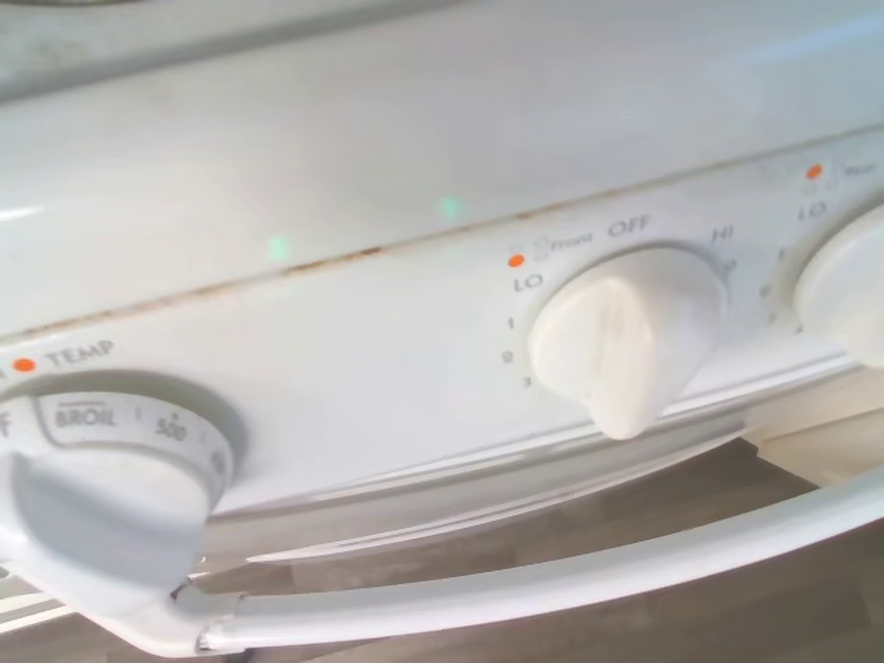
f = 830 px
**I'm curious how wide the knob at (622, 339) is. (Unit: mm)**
37 mm.

